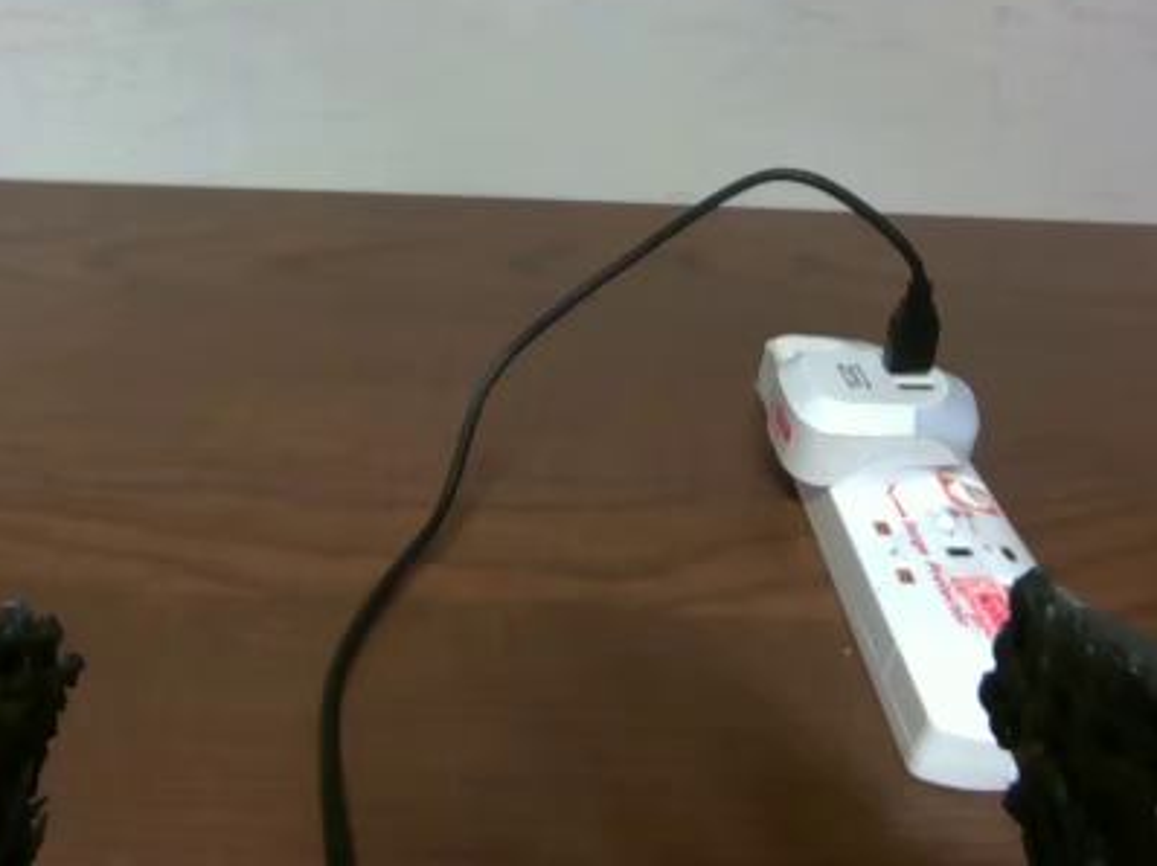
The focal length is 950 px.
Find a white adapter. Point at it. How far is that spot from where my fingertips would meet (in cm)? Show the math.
Where the fingertips would meet: pixel (498, 685), depth ≈ 9.5 cm
White adapter: pixel (873, 431), depth ≈ 32.9 cm
Ahead = object depth - fingertip depth = 32.9 - 9.5 = 23.4 cm
Right of the fingertips ≈ 13.1 cm
Down from the fingertips ≈ -0.2 cm
Total distance = sqrt(ahead^2 + right^2 + down^2) = sqrt(23.4^2 + 13.1^2 + (-0.2)^2) = 26.8 cm
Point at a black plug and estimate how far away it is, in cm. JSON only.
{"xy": [911, 338], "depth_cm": 33.6}
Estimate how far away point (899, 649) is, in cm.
27.8
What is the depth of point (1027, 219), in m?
0.620
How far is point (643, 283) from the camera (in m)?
0.523
